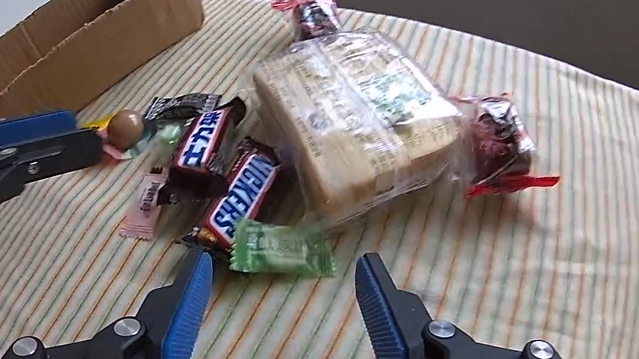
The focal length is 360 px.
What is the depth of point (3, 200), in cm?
10.5
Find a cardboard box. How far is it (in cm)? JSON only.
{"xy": [105, 34], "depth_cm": 23.7}
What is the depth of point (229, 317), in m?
0.149
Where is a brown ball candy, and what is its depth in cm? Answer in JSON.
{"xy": [128, 126], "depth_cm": 22.1}
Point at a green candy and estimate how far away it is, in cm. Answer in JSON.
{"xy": [283, 249], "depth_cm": 15.6}
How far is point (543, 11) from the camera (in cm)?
46.5
